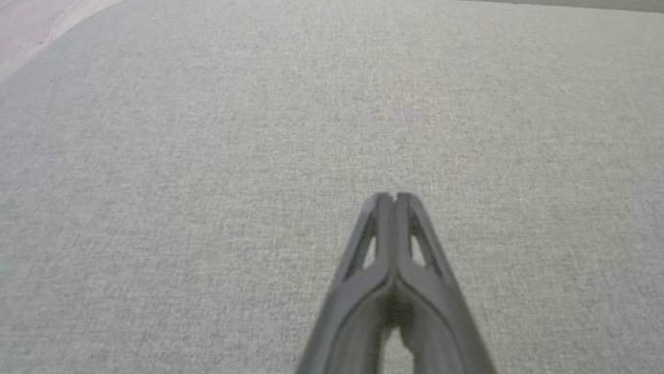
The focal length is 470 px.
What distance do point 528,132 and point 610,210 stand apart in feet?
0.216

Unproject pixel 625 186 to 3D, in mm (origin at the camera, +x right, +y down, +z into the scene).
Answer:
(155, 0, 229)

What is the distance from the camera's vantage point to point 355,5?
425 millimetres

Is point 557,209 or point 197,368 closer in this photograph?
point 197,368

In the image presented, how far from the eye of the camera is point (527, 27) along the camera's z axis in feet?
1.240

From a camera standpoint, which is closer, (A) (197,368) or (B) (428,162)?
(A) (197,368)

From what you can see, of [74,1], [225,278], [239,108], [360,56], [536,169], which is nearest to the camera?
[225,278]

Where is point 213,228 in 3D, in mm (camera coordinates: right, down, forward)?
(-54, 19, 223)

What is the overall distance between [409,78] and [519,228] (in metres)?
0.138

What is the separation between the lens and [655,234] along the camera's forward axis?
0.208m

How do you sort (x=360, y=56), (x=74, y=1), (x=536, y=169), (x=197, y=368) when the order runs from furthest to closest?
(x=74, y=1) > (x=360, y=56) > (x=536, y=169) > (x=197, y=368)

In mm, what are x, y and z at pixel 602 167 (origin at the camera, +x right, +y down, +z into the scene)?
(148, -10, 239)

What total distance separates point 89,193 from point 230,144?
72 millimetres

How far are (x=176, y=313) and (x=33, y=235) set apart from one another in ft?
0.281

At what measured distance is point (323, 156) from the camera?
0.832 feet

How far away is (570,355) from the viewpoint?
0.578ft

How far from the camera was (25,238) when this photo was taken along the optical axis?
0.227m

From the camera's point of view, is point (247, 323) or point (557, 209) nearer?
point (247, 323)

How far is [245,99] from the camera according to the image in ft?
0.973

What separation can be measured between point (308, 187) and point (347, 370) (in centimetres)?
17.6

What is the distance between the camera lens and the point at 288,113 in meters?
0.283

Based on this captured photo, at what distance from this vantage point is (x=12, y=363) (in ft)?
0.613

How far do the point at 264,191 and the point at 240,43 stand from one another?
0.552 ft
